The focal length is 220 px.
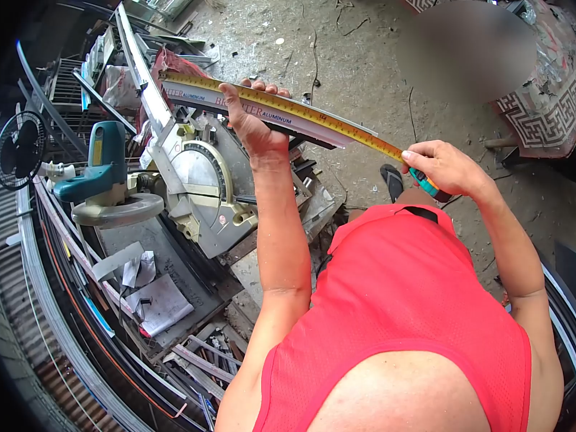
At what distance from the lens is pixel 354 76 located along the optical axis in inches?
43.87

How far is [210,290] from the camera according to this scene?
0.76 meters

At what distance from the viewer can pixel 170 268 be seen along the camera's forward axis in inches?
28.89

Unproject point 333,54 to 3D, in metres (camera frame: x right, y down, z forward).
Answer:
(0.266, -1.047, 1.121)

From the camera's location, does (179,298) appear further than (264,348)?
Yes

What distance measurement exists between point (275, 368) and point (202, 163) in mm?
606

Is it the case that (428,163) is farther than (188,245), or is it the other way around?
(188,245)

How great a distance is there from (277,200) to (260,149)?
0.08 metres

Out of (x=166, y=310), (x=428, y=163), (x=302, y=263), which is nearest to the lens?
(x=428, y=163)

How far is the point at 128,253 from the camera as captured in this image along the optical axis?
1.917 feet

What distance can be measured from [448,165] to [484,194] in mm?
63

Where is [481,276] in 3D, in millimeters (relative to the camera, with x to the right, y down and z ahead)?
(1385, 446, 1090)

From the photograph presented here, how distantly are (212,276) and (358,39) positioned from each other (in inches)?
61.33

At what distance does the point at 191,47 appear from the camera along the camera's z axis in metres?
1.48

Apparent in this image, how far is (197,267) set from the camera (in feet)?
2.50

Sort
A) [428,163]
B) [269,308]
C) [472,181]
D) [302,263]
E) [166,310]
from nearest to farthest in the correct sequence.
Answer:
[472,181] < [428,163] < [269,308] < [302,263] < [166,310]

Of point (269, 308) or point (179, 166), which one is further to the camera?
point (179, 166)

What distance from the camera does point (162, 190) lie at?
0.69 metres

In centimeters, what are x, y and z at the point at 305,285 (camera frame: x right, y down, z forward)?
(2.8, 11.8, 36.0)

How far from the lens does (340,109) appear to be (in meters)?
1.21

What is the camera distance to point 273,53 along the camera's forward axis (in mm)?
1256

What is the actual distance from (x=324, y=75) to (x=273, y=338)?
142.6 cm

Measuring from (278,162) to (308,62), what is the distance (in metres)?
1.29
